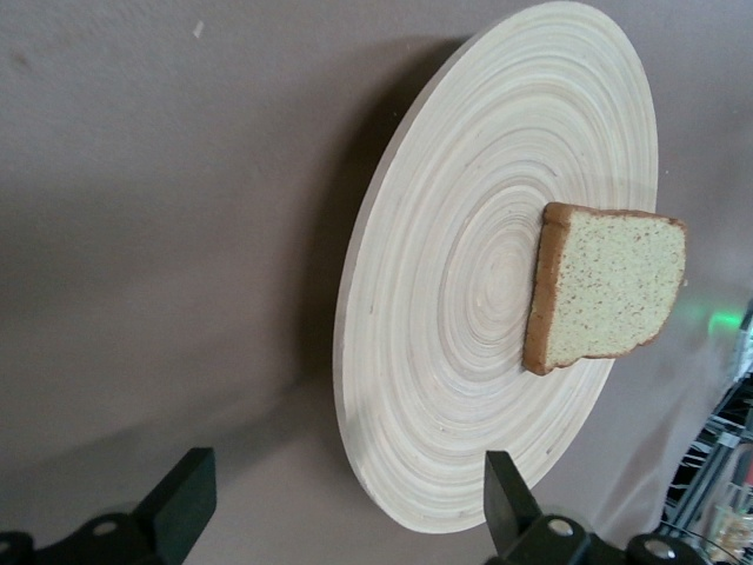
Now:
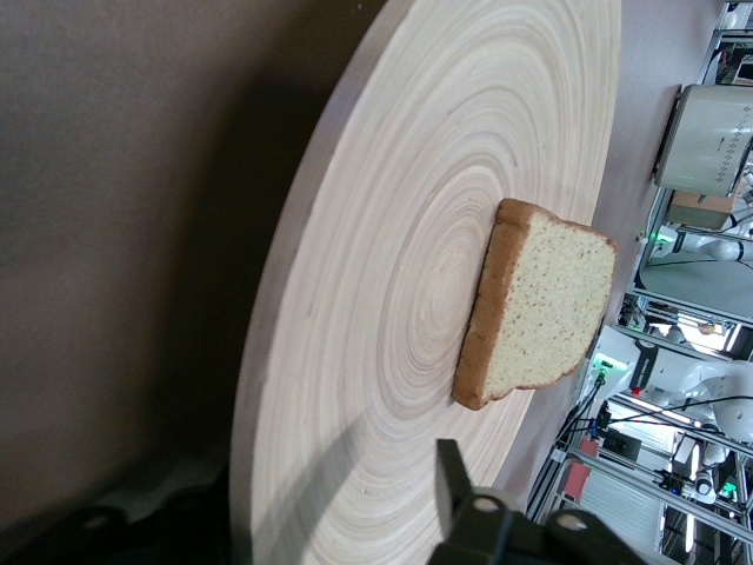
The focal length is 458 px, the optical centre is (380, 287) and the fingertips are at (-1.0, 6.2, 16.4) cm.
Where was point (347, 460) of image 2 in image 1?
[423, 405]
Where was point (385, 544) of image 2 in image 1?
[466, 470]
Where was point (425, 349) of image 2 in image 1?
[487, 328]
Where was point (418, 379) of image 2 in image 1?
[484, 351]
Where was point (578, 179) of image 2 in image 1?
[630, 170]
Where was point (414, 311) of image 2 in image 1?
[470, 300]
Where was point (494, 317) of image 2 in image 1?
[549, 299]
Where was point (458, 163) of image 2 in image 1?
[490, 190]
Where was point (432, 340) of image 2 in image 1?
[493, 321]
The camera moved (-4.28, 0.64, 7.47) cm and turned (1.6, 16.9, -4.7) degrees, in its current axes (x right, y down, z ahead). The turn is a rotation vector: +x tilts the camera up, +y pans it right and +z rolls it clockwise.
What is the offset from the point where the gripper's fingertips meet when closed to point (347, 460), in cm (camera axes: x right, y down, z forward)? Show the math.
Match in image 1: (423, 405)
Lens distortion: small
Without the rotation = (423, 405) rotated by (-1.6, -16.9, 4.7) degrees = (276, 419)
Parallax in x = 276 − 347 = -71 px
Pixels from centre = 276 − 380 = -104 px
Depth = (focal length × move right − pixels from centre × move ahead) / parallax = (458 × (-4.28) − (-104) × 7.47) / (-71) = (-1960.24 − (-776.88)) / (-71) = -1183.36 / (-71) = 16.7 cm
Right of the camera = (x − centre x) × depth / focal length = (347 − 380) × 16.7 / 458 = -1.2 cm
Down from the camera = (y − centre y) × depth / focal length = (460 − 287) × 16.7 / 458 = 6.3 cm
From the fingertips = (right, down, depth) − fingertips = (-1.2, 6.3, 16.7) − (-1.0, 6.2, 16.4) = (-0.2, 0.1, 0.3) cm
If I closed now, would that point be between the fingertips? yes
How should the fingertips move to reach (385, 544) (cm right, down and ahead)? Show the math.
Match in image 1: (466, 470)
Lens distortion: small
Without the rotation = (466, 470) rotated by (-1.6, -16.9, 4.7) degrees = (314, 485)
Parallax in x = 314 − 385 = -71 px
Pixels from centre = 314 − 380 = -66 px
Depth = (focal length × move right − pixels from centre × move ahead) / parallax = (458 × (-4.28) − (-66) × 7.47) / (-71) = (-1960.24 − (-493.02)) / (-71) = -1467.22 / (-71) = 20.7 cm
Right of the camera = (x − centre x) × depth / focal length = (385 − 380) × 20.7 / 458 = 0.2 cm
Down from the camera = (y − centre y) × depth / focal length = (544 − 287) × 20.7 / 458 = 11.6 cm
From the fingertips = (right, down, depth) − fingertips = (0.2, 11.6, 20.7) − (-1.0, 6.2, 16.4) = (1.2, 5.4, 4.3) cm
If I closed now, would that point be between the fingertips? no
